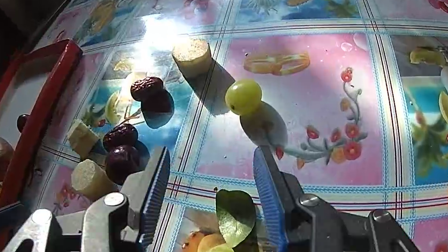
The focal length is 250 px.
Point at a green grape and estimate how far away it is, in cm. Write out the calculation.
Position in the image: (243, 96)
Endpoints: (231, 110), (257, 83)
Size in pixels = √((257 − 231)² + (110 − 83)²) = 37 px
Physical size ≈ 2.5 cm
Depth = focal length × physical size ÷ size in pixels = 250 × 2.5 ÷ 37 = 16.9 cm
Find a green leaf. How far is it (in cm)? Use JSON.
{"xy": [234, 206], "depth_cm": 13.8}
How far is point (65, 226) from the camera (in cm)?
6.5
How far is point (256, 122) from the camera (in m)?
0.171
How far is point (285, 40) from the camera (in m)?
0.207
